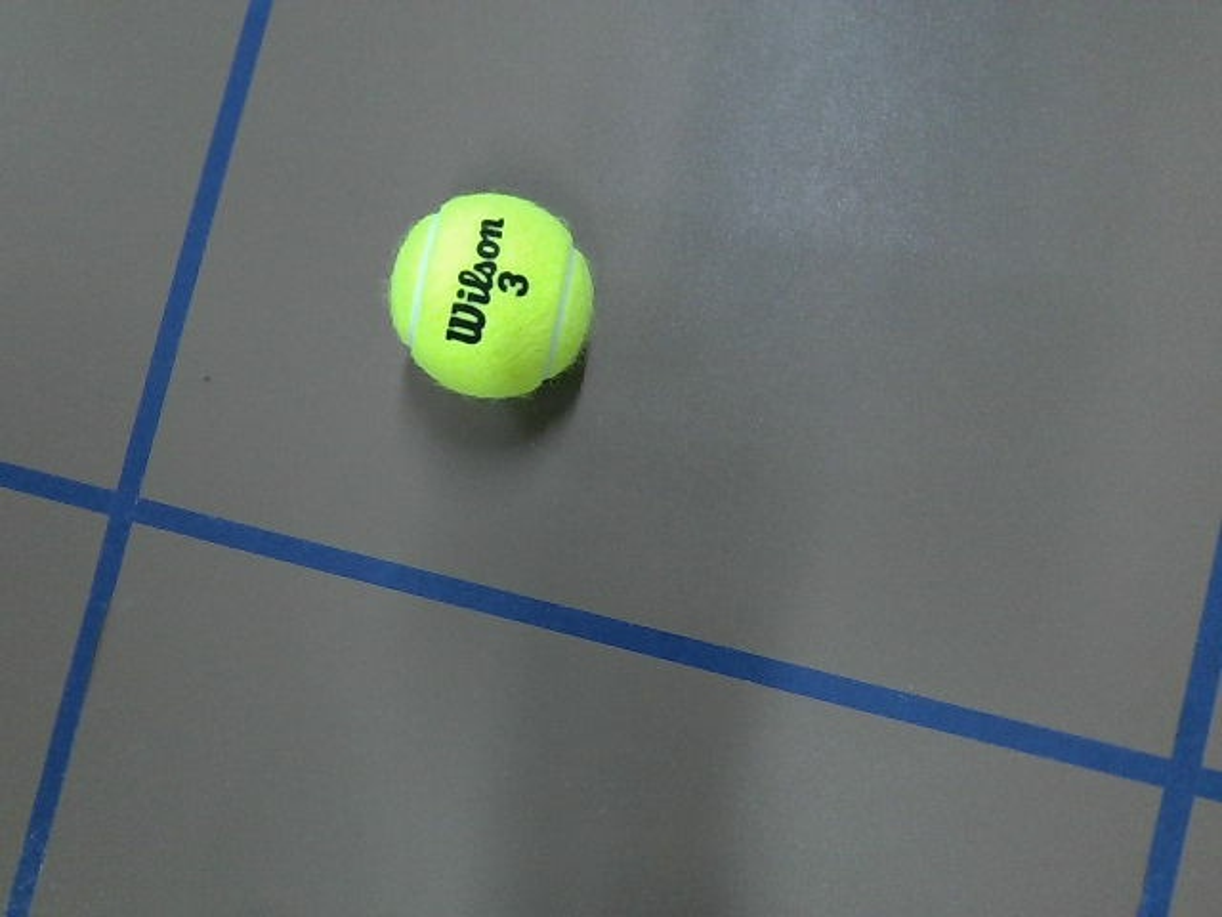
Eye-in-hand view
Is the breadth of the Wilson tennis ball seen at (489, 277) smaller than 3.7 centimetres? no
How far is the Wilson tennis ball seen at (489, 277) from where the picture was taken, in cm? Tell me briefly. The z-distance from the camera to the Wilson tennis ball seen at (489, 277) is 27.6 centimetres.
